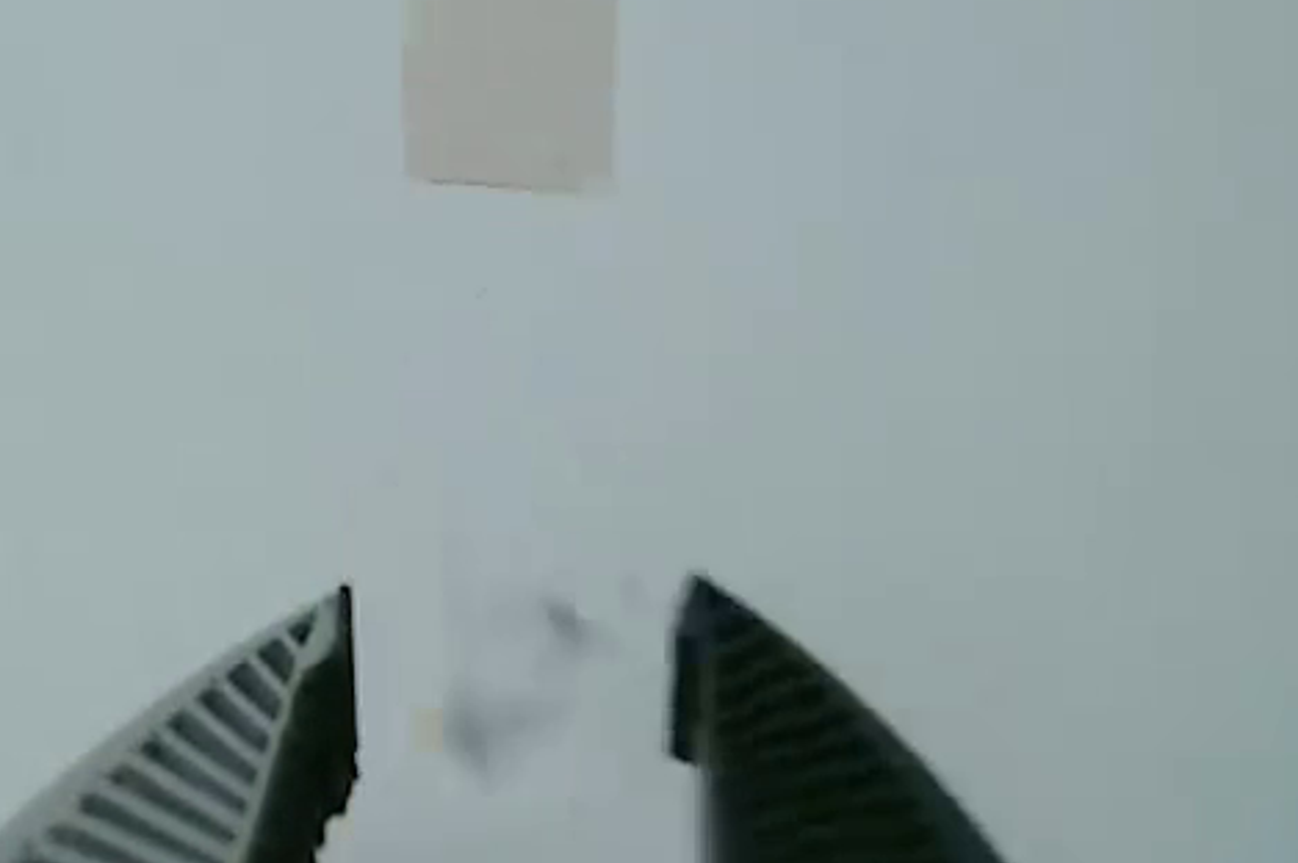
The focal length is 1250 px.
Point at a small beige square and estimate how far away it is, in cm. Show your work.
Position in the image: (510, 70)
Opposite edges: (401, 67), (614, 76)
Span in the image = sqrt((614 - 401)^2 + (76 - 67)^2) = 213 px
Actual span ≈ 5.4 cm
Depth = focal length * actual span / span in the image = 1250 * 5.4 / 213 = 31.7 cm
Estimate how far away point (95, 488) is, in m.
0.29
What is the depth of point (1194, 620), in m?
0.39
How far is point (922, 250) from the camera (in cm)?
34.2
